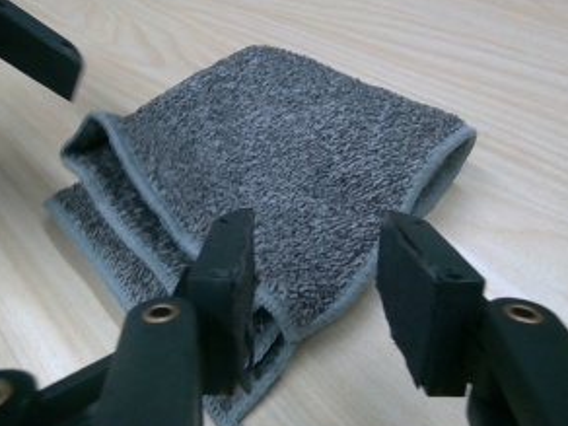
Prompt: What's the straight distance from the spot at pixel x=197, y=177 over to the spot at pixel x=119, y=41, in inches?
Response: Approx. 7.0 inches

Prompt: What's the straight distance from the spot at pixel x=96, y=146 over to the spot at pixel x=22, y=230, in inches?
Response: Approx. 2.5 inches

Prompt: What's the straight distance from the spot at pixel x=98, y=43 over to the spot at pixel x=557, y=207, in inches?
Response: Approx. 12.2 inches

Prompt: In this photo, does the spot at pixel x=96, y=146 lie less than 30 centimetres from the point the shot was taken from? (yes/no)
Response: Yes

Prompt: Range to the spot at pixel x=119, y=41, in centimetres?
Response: Approx. 30.8 centimetres

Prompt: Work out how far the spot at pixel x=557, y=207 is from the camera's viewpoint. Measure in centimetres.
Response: Approx. 18.2 centimetres

